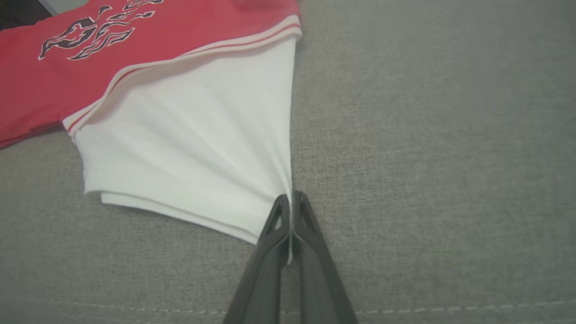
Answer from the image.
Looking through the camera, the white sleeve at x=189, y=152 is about 4.7in away.
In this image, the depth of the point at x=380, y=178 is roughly 3.9in.
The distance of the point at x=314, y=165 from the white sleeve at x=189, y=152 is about 2.6in.
